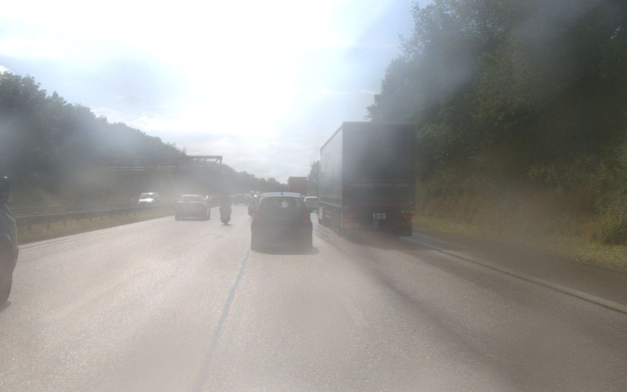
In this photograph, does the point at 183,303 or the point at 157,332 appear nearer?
the point at 157,332

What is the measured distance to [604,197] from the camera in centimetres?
2538

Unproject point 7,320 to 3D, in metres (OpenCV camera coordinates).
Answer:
(-3.73, 1.45, 8.32)

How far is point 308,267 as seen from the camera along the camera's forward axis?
49.4 feet

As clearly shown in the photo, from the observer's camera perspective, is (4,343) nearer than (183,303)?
Yes

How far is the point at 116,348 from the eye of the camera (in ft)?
22.9

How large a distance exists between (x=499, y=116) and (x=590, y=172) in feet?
30.9

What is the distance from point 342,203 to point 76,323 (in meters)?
16.3

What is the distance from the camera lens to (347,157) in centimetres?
2389

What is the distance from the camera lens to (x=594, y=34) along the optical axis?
2942cm

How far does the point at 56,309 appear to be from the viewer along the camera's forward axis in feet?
29.9

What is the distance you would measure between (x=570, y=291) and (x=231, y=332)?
6.28 metres

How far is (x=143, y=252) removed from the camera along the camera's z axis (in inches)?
725

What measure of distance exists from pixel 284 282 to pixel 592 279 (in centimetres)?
585

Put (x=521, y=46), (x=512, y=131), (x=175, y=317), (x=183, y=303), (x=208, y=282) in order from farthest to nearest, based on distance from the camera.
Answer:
(x=512, y=131)
(x=521, y=46)
(x=208, y=282)
(x=183, y=303)
(x=175, y=317)

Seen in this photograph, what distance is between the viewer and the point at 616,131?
28469 mm

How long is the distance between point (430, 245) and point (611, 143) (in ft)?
33.4

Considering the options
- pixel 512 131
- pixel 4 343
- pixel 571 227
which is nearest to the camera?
pixel 4 343

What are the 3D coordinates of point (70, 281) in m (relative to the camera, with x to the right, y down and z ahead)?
(-4.31, 1.45, 12.15)

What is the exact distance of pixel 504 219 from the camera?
33455 mm

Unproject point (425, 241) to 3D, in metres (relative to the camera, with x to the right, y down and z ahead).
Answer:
(3.94, 1.52, 24.47)

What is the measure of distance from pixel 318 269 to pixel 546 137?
28.8m
